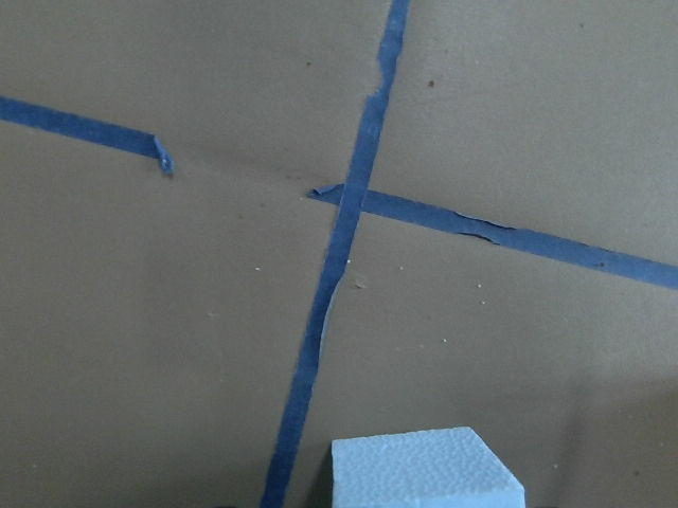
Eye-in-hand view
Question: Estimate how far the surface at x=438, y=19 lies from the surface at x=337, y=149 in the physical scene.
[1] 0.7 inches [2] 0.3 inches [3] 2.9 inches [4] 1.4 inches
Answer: 3

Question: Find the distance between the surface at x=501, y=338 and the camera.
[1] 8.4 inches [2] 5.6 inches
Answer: 1

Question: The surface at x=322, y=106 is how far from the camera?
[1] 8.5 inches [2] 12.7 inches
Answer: 1

